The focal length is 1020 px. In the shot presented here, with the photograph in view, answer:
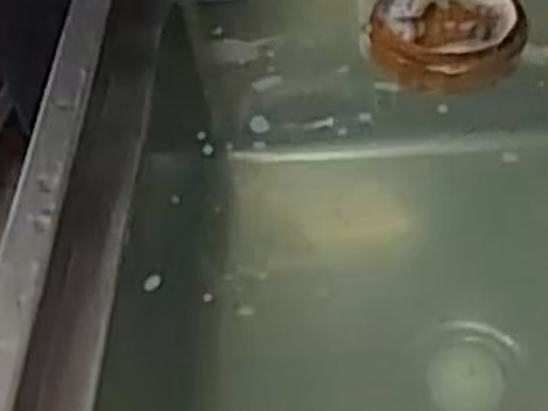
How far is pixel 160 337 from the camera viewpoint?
130.8 centimetres

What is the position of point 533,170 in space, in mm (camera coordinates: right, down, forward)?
(271, -36, 1050)

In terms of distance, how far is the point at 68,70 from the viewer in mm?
944

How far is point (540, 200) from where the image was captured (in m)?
1.05

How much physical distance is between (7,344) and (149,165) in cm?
41.3

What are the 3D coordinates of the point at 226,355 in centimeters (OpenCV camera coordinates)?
(-5.6, 18.9, 134.5)

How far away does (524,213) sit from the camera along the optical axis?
41.87 inches

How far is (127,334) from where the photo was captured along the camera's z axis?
51.41 inches

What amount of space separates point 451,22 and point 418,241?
0.28 m

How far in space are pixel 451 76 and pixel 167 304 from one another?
495 mm

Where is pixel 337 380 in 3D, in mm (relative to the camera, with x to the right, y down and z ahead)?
(83, 224, 1337)

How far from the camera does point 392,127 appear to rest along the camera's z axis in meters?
1.07

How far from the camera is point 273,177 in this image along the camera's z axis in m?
1.09

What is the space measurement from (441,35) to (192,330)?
50.3 cm

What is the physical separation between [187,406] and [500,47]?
658mm

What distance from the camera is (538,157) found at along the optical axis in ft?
3.41

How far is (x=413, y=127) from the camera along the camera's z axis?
1067 millimetres

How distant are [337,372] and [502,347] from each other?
1.404 ft
